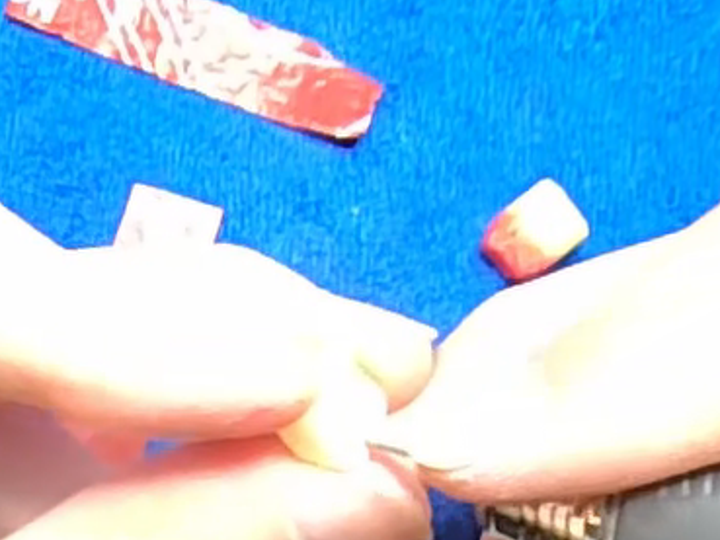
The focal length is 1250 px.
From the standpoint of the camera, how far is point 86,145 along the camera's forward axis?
19.0 cm

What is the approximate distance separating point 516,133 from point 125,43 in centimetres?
6.2

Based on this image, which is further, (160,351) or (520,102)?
(520,102)

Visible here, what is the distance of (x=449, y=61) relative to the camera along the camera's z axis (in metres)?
0.201

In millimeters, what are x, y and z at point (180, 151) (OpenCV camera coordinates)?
(-28, -18, 192)

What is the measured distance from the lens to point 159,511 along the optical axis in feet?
0.419

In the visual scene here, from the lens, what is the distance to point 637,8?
207 mm

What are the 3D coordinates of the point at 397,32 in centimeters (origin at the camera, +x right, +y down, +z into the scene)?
(0.5, -3.7, 20.1)

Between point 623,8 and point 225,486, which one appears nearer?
point 225,486

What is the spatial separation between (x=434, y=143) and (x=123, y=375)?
0.300ft

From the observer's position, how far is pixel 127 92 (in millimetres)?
193

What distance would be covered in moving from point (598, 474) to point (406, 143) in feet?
0.327

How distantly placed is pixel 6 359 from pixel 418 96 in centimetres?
10.3

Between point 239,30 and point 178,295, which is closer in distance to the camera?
point 178,295

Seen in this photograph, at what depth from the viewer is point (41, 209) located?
18.6 centimetres

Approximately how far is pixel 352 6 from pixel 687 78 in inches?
2.08

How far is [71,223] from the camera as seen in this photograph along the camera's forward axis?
187mm

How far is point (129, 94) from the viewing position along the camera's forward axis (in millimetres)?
193

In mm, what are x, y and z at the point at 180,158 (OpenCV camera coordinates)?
(-27, -17, 191)

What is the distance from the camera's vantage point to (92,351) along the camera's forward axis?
0.383ft

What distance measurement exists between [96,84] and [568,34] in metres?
0.074
